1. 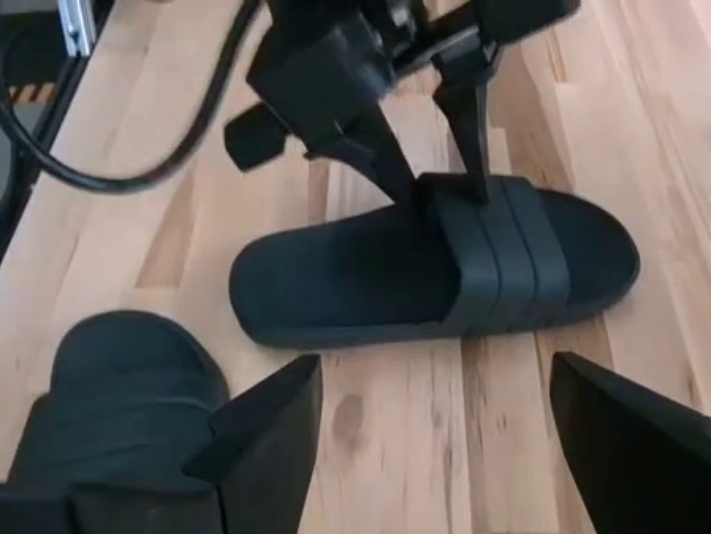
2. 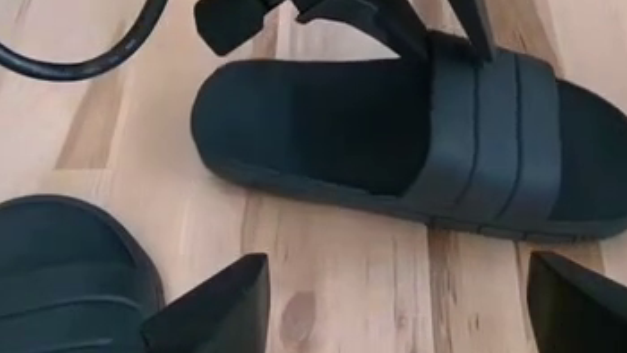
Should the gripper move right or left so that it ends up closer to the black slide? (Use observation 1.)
Right

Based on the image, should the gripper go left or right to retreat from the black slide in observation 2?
Left

